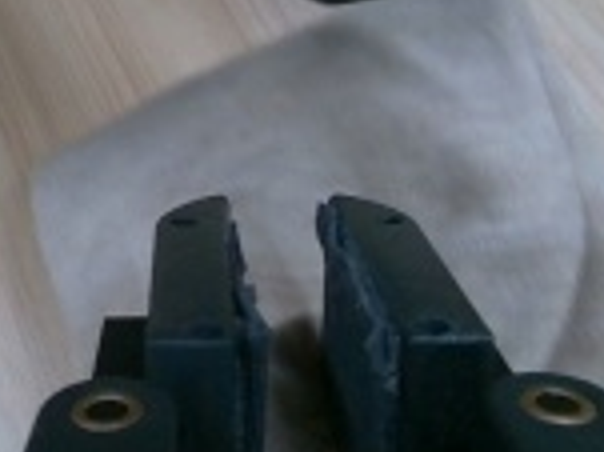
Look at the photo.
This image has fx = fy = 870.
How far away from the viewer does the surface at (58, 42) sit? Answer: Approximately 176 mm.
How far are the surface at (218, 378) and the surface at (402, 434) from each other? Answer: Approximately 15 mm.
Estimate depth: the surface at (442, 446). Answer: Approximately 70 mm.
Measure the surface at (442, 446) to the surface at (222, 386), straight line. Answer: Approximately 18 mm.
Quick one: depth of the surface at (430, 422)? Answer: Approximately 70 mm.
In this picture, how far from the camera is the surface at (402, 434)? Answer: Approximately 70 mm.
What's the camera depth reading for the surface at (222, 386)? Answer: Approximately 67 mm.
